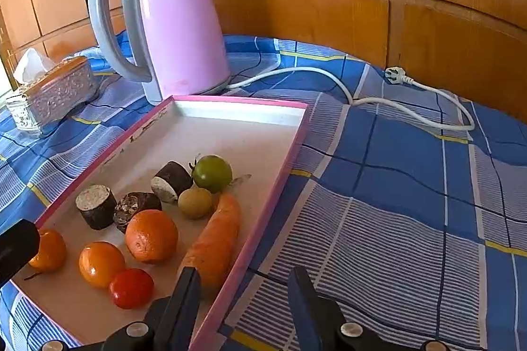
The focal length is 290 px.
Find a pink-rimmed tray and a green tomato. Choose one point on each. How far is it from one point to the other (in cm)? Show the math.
Pink-rimmed tray: at (259, 137), depth ≈ 31.6 cm
Green tomato: at (211, 172), depth ≈ 24.3 cm
Gap in the image plane ≈ 6.3 cm
Depth gap = 31.6 − 24.3 = 7.3 cm
Distance = √(gap in the image plane² + depth gap²) = √(6.3² + 7.3²) = 9.6 cm
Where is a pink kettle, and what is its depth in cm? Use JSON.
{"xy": [169, 13], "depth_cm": 32.0}
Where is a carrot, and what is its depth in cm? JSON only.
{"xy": [211, 254], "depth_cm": 17.7}
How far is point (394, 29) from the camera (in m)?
0.380
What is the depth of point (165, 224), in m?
0.198
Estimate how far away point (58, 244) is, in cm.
20.5
